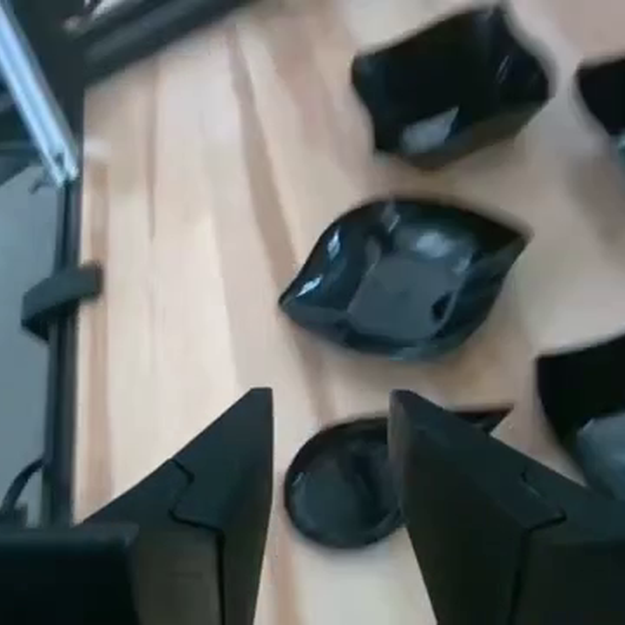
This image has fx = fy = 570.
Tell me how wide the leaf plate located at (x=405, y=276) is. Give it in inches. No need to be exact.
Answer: I'd estimate 3 inches.
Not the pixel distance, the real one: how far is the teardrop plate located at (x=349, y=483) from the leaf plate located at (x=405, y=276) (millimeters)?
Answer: That's roughly 96 millimeters.
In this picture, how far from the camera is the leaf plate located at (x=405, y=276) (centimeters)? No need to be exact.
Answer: Approximately 26 centimeters.
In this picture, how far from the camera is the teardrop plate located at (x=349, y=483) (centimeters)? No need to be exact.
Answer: Roughly 23 centimeters.
